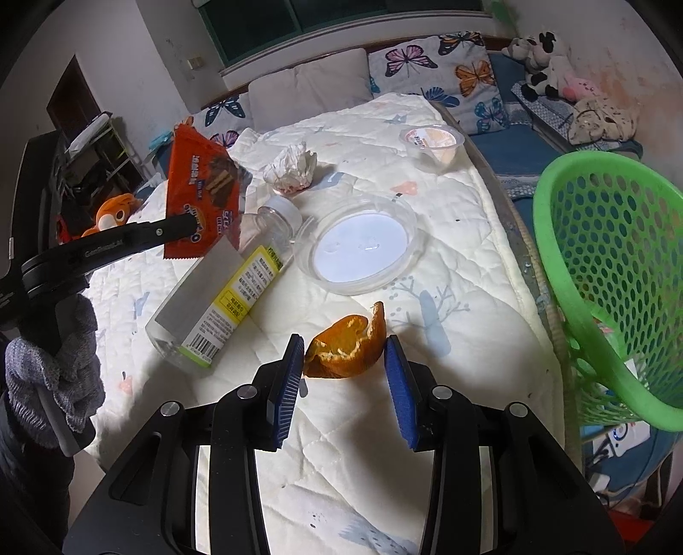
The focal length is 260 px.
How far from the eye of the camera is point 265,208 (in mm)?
217

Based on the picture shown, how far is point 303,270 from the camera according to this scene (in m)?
0.210

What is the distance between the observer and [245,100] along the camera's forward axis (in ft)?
3.326

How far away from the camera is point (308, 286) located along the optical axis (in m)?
0.197

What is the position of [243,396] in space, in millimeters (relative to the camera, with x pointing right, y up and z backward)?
(-31, -38, -72)

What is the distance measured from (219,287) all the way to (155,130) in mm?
1917

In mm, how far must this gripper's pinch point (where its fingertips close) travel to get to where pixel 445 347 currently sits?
58

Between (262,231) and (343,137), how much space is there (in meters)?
0.256

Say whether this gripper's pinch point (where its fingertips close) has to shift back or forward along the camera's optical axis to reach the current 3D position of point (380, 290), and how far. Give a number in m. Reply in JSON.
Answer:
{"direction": "forward", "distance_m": 0.046}

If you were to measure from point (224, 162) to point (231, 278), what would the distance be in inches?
4.37

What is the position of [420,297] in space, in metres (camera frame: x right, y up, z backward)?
(0.049, -0.014, -0.162)

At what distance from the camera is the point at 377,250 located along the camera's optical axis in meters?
0.197

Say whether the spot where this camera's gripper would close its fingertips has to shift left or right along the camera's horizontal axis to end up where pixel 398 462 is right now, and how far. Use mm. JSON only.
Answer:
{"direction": "right", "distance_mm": 26}

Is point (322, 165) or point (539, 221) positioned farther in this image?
point (322, 165)

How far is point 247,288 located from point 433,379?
0.491ft

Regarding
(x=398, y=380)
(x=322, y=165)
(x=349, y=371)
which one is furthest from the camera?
(x=322, y=165)

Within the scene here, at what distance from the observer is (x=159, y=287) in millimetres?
271

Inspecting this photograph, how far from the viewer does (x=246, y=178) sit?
0.242 m

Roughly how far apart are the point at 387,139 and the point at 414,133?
8.9 centimetres

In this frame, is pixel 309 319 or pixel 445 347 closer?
pixel 445 347

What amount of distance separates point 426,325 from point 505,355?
52 mm

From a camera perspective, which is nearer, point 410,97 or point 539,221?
point 539,221

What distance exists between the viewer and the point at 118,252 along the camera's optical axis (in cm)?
11.7

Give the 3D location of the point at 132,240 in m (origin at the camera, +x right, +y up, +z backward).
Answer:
(-0.133, 0.022, -0.125)

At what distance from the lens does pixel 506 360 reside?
0.120 metres

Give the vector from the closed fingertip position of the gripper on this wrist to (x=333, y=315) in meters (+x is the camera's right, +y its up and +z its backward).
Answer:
(-0.008, 0.010, -0.046)

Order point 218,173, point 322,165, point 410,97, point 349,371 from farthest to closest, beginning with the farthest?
point 410,97
point 322,165
point 218,173
point 349,371
